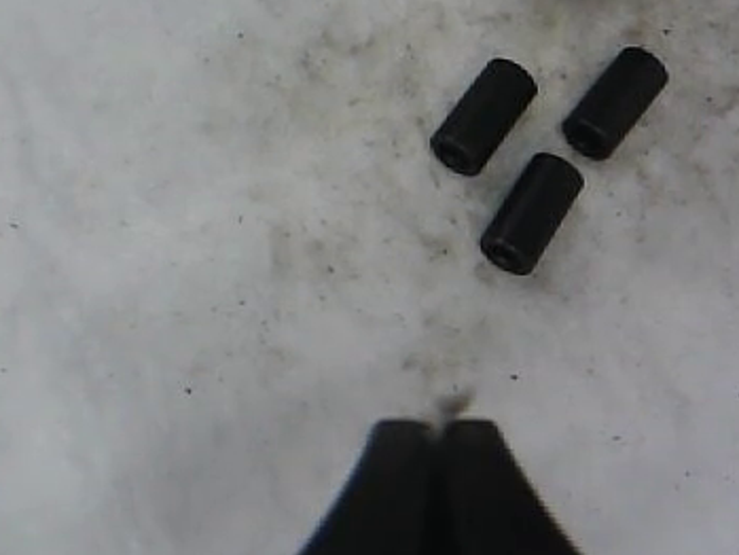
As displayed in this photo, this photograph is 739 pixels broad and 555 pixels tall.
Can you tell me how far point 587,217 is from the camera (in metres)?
0.32

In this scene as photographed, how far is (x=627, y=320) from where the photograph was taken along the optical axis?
0.31 metres

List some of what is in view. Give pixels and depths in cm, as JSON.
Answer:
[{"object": "bench", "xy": [56, 162], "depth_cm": 29.0}]

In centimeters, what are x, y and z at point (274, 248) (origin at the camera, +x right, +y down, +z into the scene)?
(-2.7, -0.8, 29.6)

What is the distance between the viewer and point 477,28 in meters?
0.32

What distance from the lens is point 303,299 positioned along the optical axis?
295 mm

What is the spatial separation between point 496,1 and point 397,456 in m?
0.25

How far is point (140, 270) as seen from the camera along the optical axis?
0.945 ft

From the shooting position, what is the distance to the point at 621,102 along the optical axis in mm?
310

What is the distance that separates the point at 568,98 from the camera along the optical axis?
324 mm

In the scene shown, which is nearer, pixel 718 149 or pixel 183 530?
pixel 183 530

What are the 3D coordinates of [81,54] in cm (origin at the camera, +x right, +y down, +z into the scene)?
(-8.2, -6.4, 29.8)

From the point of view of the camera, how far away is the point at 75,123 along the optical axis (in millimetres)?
293

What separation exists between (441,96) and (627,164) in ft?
0.20

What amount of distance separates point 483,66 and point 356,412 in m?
0.11

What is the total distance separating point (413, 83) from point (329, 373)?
0.302 feet
